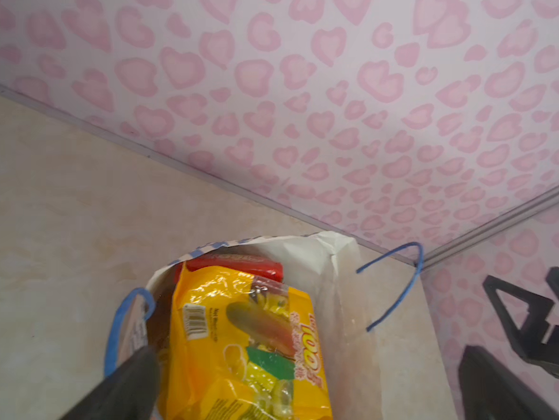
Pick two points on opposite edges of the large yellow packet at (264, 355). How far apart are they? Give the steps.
Physical size: about 15.8 cm
Opposite edges: (170, 343), (323, 364)
Size in pixels = sqrt((323 - 170)^2 + (364 - 343)^2) = 154 px
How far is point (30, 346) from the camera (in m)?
0.387
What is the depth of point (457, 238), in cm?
100.0
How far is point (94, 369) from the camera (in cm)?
41.5
